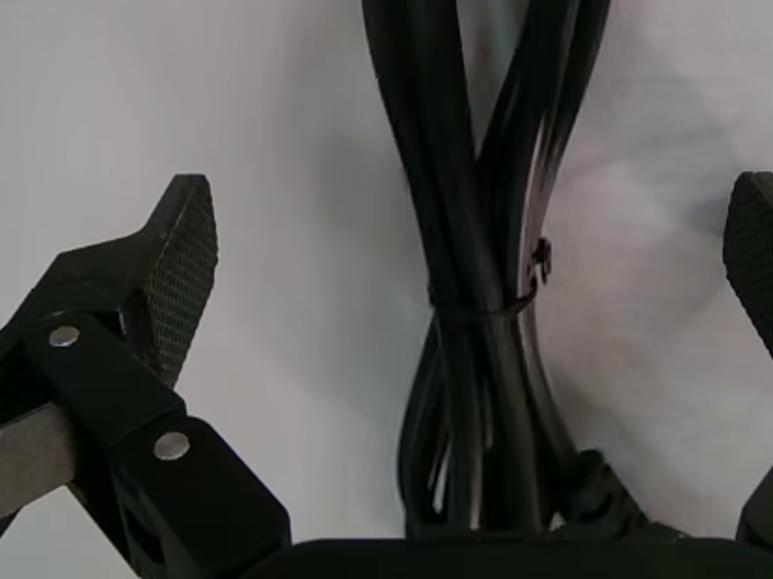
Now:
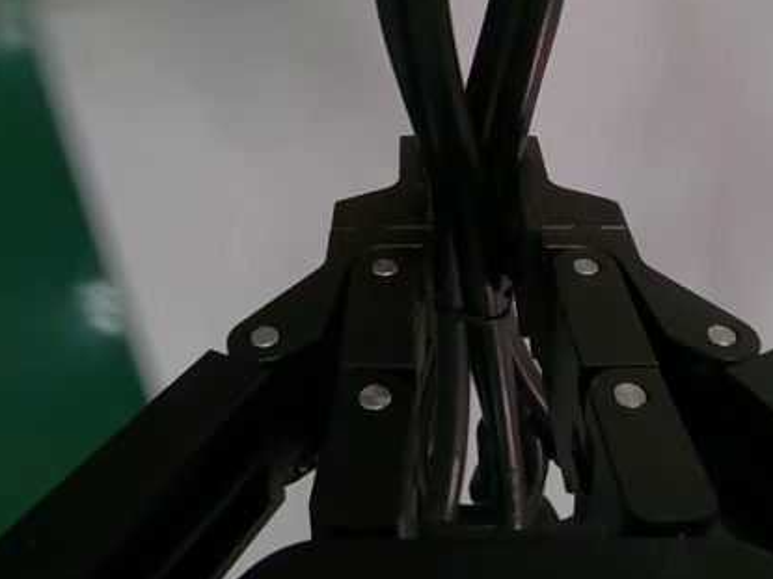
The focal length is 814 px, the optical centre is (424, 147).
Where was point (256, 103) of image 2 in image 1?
out of view
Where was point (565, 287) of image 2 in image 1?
on the gripper
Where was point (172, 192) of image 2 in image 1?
out of view
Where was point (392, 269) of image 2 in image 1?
on the gripper
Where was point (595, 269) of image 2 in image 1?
on the gripper
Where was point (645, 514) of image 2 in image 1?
on the gripper
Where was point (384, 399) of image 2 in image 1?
on the gripper
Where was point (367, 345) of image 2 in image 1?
on the gripper
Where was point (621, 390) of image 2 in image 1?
on the gripper
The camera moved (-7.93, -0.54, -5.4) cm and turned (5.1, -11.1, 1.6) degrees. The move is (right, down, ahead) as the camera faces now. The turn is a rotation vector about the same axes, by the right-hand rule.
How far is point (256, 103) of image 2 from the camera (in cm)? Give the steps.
Match in image 1: out of view, so can't triangulate
Estimated depth ≈ 30.3 cm
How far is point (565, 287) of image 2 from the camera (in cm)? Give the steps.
Match in image 1: it moves with the camera, so can't triangulate
Estimated depth ≈ 11.4 cm
